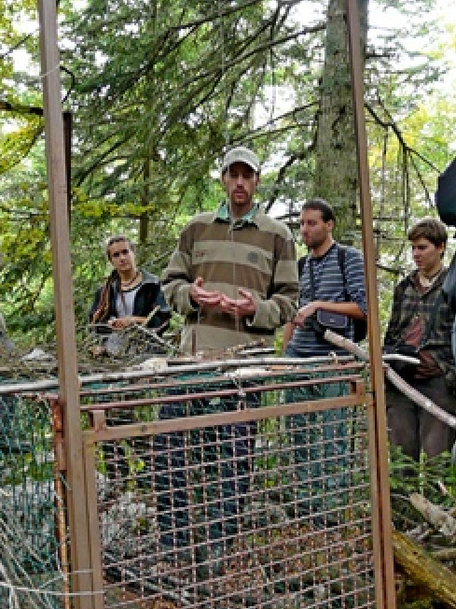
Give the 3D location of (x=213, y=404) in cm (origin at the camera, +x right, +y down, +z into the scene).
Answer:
(-6, 39, 310)

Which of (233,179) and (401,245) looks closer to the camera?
(233,179)

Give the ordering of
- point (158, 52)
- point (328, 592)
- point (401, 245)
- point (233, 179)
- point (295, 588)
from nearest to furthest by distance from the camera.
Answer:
point (328, 592) → point (295, 588) → point (233, 179) → point (158, 52) → point (401, 245)

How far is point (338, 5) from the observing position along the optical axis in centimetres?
594

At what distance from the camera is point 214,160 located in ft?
20.3

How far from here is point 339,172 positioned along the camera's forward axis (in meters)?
5.94

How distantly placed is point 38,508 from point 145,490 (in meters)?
0.70

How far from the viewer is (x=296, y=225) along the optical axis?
22.4 ft

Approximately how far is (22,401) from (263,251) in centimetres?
225

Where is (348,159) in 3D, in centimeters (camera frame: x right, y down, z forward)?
(90, -108, 595)

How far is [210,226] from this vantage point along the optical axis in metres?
4.41

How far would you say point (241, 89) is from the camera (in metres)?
6.78

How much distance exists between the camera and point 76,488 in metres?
2.10

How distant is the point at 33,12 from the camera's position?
603 cm

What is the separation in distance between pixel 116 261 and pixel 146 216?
3.79 ft

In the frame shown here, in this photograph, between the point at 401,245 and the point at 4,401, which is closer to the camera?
the point at 4,401

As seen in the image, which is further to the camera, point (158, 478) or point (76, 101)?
point (76, 101)

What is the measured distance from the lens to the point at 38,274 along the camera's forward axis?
18.8 ft

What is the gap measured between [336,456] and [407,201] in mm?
4019

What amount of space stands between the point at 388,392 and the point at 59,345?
2.82 m

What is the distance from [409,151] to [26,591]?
5017 mm

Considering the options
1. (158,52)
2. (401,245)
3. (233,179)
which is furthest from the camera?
(401,245)

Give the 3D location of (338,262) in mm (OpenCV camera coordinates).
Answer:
(637, -242, 4570)
